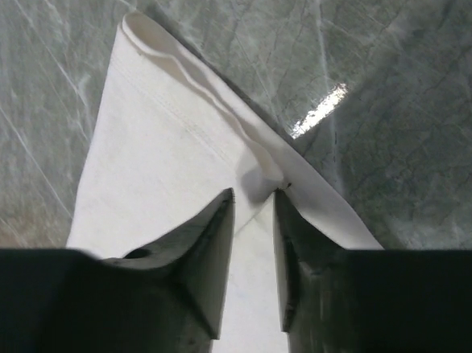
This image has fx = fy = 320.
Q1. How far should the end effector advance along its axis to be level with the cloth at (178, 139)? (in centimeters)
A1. About 3.7 centimeters along the axis.

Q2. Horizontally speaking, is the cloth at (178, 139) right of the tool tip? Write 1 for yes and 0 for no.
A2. 0

